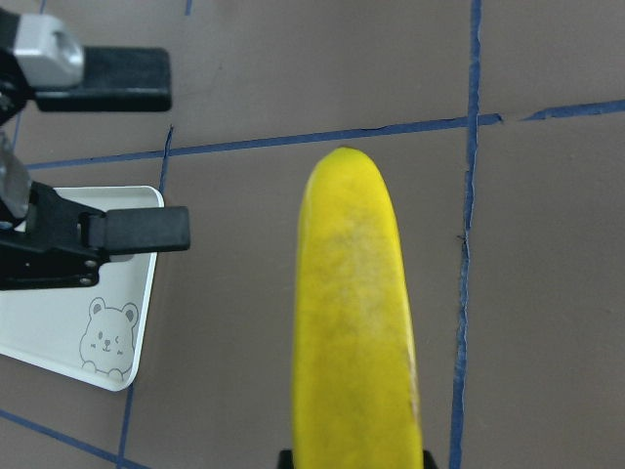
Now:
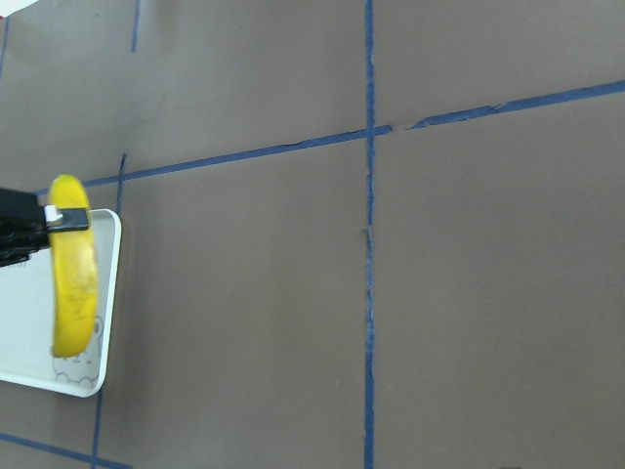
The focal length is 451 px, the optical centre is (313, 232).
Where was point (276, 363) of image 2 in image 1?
hidden
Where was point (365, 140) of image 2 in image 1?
[466, 129]
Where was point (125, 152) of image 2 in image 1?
[172, 125]
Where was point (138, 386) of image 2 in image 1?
[174, 386]
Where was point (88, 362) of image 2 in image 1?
[119, 353]
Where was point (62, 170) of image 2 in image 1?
[100, 140]
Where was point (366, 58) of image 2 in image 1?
[472, 33]
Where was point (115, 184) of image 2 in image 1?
[159, 159]
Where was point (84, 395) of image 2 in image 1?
[113, 388]
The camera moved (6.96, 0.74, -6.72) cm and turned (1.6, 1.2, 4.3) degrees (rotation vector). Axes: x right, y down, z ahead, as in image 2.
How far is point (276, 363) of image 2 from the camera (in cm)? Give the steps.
Match in image 1: hidden, so can't triangulate
Depth by eye ≈ 50.4 cm
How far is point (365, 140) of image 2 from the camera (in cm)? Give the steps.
Match in image 1: (466, 129)
Lens distortion: small
Without the rotation = (466, 129) rotated by (-1.6, -1.2, -4.3) degrees = (447, 132)
Shift in x = 447 - 365 = 82 px
Pixels from centre = 447 - 313 = 134 px
Depth = (focal length × move right - pixels from centre × move ahead) / shift = (451 × 6.96 - 134 × (-6.72)) / 82 = (3138.96 - (-900.48)) / 82 = 4039.44 / 82 = 49.3 cm
